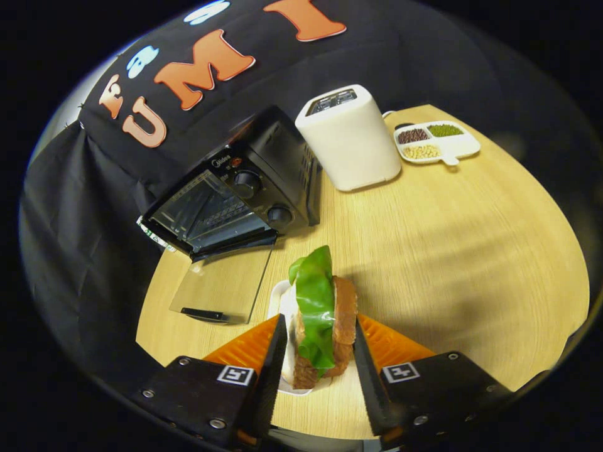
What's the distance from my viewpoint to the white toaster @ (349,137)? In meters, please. 0.254 m
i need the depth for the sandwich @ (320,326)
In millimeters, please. 113 mm
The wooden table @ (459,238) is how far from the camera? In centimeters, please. 19.3 cm
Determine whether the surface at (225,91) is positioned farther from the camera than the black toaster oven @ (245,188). yes
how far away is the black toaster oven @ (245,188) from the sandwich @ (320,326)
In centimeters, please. 19.9 cm
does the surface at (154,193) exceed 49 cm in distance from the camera yes
